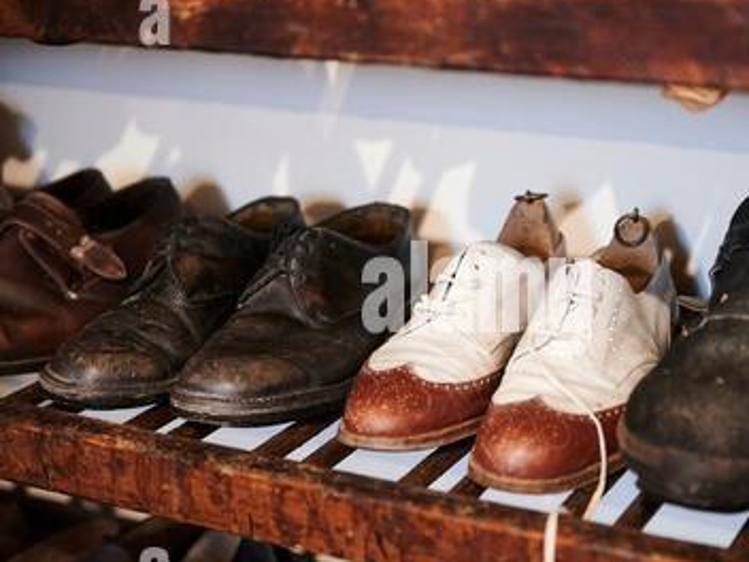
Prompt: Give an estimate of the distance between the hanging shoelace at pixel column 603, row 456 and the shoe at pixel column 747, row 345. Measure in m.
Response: 0.12m

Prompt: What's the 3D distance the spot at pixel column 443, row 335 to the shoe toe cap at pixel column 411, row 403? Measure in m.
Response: 0.07m

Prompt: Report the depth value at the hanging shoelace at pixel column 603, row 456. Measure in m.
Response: 1.28m

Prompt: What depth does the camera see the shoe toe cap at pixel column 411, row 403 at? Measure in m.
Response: 1.33m

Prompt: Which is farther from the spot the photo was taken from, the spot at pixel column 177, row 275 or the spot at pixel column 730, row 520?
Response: the spot at pixel column 177, row 275

